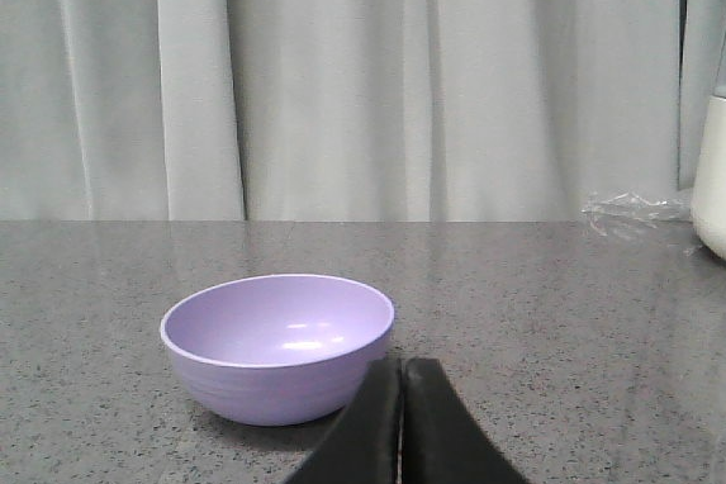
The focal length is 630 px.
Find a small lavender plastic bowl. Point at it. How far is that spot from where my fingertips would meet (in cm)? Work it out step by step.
Where the fingertips would meet: at (405, 406), depth: about 12.0 cm
Small lavender plastic bowl: at (271, 350), depth: about 41.4 cm
Forward = object depth - fingertip depth = 41.4 - 12.0 = 29.4 cm
Right of the fingertips: about -8.8 cm
Down from the fingertips: about 3.7 cm
Distance = sqrt(forward^2 + right^2 + down^2) = sqrt(29.4^2 + (-8.8)^2 + 3.7^2) = 30.9 cm
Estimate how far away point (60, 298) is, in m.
0.552
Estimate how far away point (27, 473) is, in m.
0.324
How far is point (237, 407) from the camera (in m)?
0.327
